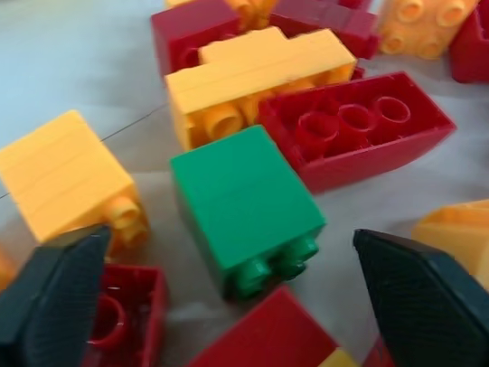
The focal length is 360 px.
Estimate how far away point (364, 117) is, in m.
0.116
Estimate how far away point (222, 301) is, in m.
0.114
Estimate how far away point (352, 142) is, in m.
0.114
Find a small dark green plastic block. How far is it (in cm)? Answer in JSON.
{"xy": [245, 209], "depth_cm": 9.9}
